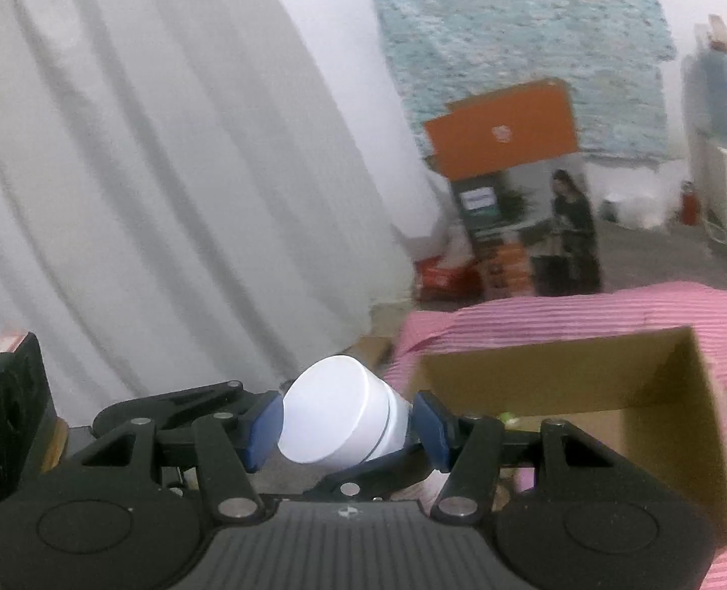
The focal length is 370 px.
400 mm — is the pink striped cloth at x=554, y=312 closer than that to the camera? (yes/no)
no
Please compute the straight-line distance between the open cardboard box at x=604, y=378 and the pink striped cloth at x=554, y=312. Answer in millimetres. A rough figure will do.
178 mm
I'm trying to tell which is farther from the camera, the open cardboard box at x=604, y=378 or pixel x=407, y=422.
the open cardboard box at x=604, y=378
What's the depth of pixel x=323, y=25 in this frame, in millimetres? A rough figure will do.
1206 mm
